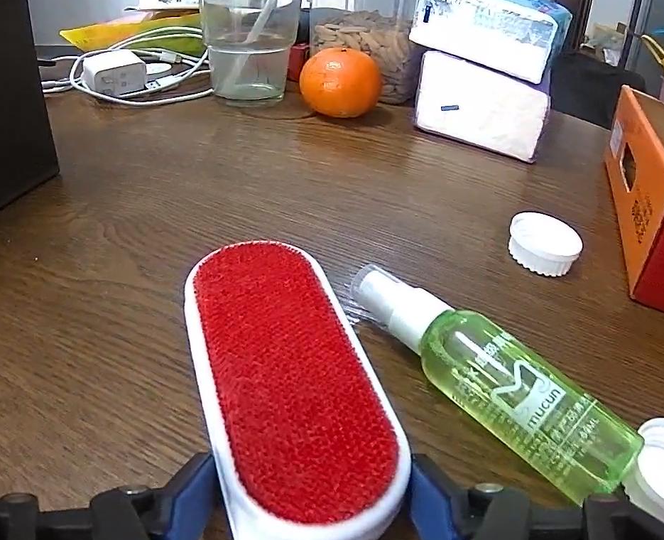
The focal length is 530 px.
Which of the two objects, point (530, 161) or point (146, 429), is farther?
point (530, 161)

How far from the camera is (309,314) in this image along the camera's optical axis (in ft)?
0.565

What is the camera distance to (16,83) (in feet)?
0.868

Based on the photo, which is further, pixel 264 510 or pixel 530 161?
pixel 530 161

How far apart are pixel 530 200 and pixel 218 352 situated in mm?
259

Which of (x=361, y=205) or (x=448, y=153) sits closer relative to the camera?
(x=361, y=205)

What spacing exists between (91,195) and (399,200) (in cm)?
18.7

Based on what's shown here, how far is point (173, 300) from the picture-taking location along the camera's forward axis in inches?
8.98

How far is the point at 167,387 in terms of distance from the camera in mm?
189

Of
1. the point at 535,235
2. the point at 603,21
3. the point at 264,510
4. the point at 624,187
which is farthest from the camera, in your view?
the point at 603,21

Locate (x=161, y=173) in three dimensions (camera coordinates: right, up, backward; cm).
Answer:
(-10.8, 6.3, -32.5)

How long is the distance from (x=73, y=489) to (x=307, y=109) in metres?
0.352

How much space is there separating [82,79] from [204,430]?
0.415m

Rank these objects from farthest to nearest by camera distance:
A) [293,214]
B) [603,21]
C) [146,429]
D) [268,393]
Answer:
[603,21] > [293,214] > [146,429] > [268,393]

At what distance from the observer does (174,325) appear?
0.216 metres

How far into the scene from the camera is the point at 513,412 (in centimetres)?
16.2

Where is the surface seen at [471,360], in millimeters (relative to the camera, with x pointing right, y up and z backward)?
(48, -30, -175)

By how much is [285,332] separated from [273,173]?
0.616 feet

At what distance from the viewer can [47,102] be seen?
17.41 inches

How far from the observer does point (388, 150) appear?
1.234ft

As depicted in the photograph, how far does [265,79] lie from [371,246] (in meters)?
0.219

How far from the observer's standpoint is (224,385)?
0.475 feet

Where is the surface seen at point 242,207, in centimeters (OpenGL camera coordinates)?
(-5.0, 3.6, -29.6)
